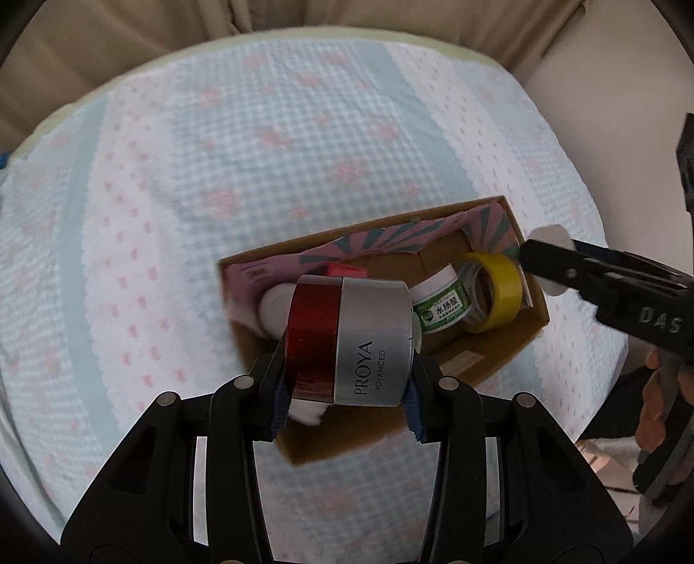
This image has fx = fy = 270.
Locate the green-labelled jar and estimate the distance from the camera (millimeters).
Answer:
(x=440, y=300), 261mm
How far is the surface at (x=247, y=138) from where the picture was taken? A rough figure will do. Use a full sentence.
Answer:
The distance from the camera to the surface at (x=247, y=138) is 320mm.
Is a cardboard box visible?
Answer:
yes
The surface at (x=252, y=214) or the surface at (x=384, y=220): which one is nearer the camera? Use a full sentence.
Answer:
Measured from the camera, the closer of the surface at (x=252, y=214) and the surface at (x=384, y=220) is the surface at (x=384, y=220).
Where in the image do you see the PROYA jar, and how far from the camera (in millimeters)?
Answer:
(x=351, y=343), 90mm
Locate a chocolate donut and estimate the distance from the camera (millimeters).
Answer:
I don't see a chocolate donut.
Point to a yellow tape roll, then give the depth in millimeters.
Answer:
(x=495, y=295), 248mm
